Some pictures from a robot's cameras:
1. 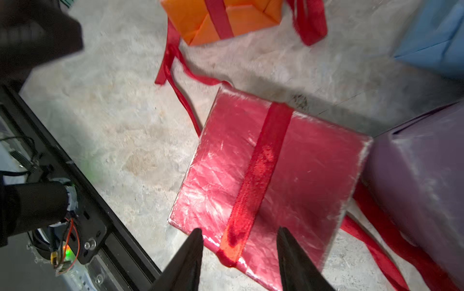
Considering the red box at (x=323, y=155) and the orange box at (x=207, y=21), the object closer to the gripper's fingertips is the red box.
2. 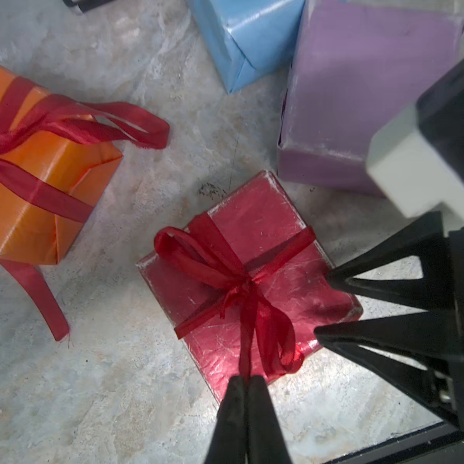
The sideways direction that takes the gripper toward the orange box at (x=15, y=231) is left.
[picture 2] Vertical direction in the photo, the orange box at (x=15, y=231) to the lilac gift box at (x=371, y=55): up.
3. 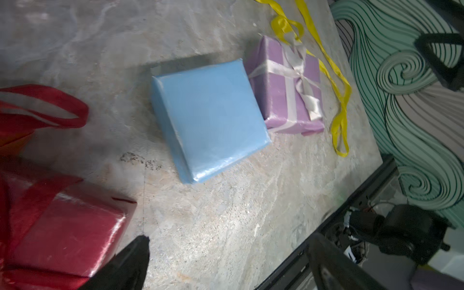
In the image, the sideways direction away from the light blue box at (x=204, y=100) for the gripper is right.
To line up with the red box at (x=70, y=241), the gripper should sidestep left.
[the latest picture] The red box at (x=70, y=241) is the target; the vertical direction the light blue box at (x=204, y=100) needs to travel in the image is down.
